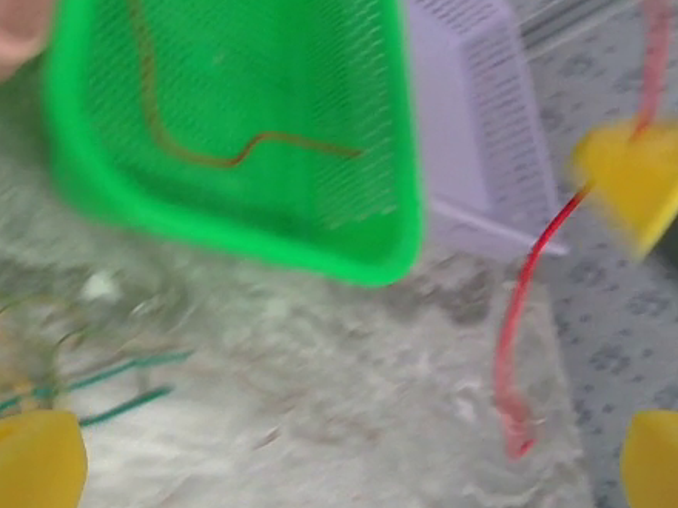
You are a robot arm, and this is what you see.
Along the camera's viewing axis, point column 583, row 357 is 79.8 cm out.
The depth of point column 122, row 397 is 34.7 cm.
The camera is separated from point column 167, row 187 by 40.1 cm.
